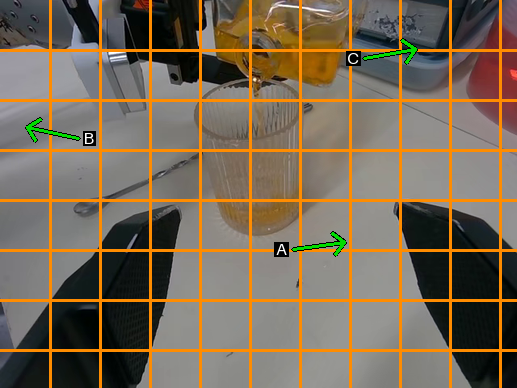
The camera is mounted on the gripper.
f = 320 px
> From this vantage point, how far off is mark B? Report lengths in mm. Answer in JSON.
{"estimate_mm": 354}
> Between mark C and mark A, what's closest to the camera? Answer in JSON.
{"estimate": "mark A"}
